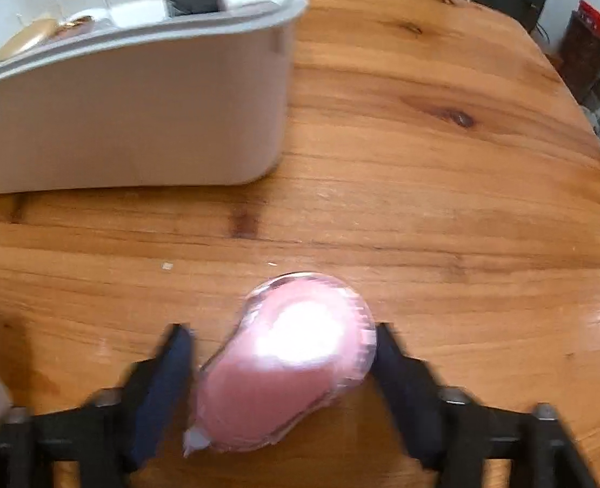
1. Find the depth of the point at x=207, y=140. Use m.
0.116 m
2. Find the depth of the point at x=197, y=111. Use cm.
10.1 cm
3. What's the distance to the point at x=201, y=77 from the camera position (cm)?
8.7 cm
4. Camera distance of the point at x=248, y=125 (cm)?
11.3 cm
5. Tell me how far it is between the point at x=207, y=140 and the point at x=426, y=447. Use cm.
11.9 cm
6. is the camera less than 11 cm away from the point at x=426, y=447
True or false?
True
